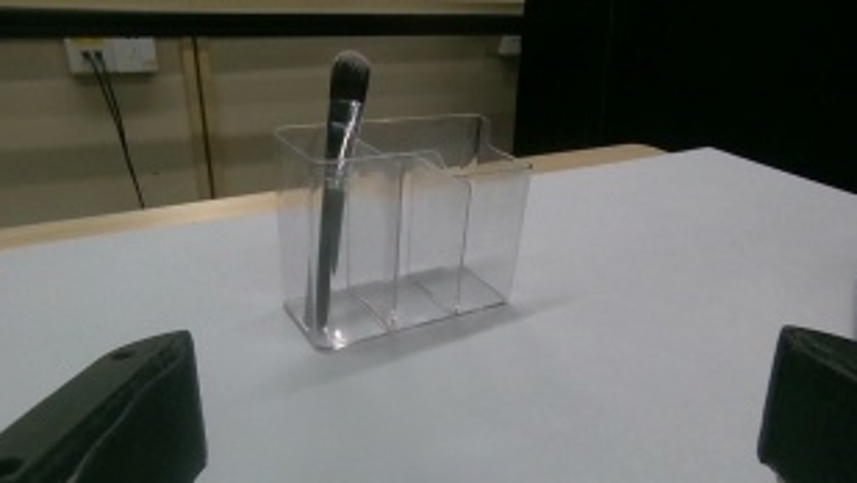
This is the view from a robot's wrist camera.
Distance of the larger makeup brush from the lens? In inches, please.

11.8 in

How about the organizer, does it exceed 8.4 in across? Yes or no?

no

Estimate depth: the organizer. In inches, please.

12.3 in

